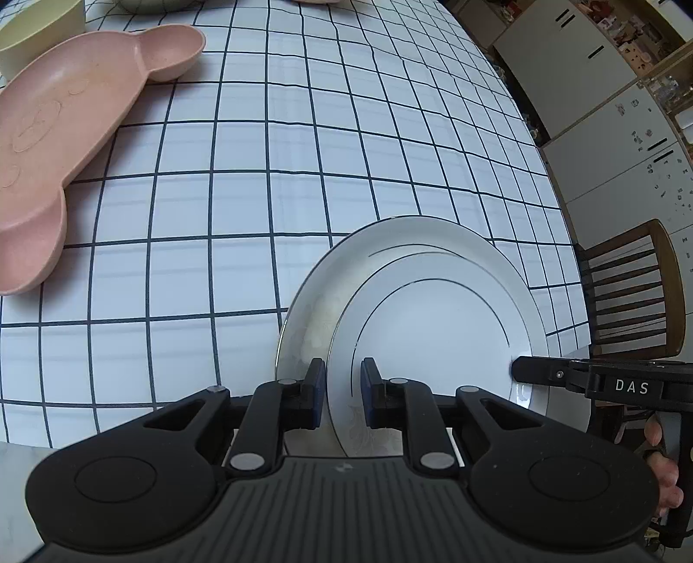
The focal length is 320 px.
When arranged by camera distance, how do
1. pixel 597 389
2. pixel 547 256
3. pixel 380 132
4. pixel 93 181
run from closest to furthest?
pixel 597 389 < pixel 93 181 < pixel 380 132 < pixel 547 256

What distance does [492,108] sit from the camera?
33.3 centimetres

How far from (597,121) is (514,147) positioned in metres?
1.691

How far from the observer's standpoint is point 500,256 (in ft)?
0.659

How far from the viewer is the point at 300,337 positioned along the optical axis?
0.148 metres

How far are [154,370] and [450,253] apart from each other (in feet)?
0.606

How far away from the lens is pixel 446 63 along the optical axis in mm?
330

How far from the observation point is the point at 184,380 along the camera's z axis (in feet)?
0.497

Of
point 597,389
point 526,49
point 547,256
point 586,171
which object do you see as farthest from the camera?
point 526,49

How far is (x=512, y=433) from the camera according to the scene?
0.211 feet

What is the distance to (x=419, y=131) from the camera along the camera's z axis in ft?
0.866

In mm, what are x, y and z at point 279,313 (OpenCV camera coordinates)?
(-35, 14, 180)

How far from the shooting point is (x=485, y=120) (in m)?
0.316

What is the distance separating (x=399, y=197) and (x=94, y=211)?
8.36 inches

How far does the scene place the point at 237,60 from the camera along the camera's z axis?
0.712 ft

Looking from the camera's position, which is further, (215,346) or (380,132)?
(380,132)

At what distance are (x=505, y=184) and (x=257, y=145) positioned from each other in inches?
9.61

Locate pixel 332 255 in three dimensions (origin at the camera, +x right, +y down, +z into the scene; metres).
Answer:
(-0.005, -0.016, 0.158)

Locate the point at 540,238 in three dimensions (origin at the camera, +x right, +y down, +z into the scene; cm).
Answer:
(20.8, -5.3, 29.2)

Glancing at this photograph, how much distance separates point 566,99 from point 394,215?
2.045 metres

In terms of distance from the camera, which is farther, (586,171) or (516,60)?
(516,60)

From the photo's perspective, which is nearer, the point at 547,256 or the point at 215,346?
the point at 215,346

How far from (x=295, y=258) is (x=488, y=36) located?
2.761m
